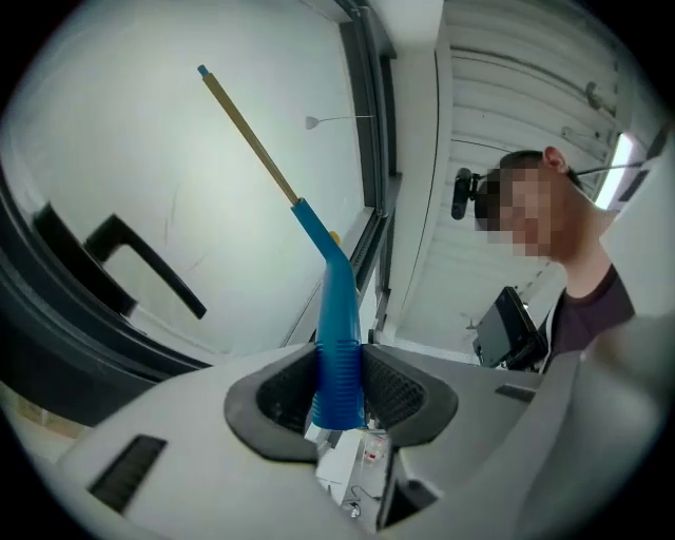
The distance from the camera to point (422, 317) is 3.08 m.
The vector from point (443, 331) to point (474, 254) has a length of 2.43 m.
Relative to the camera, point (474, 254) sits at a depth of 1.64 m.
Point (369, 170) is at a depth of 0.59 m.
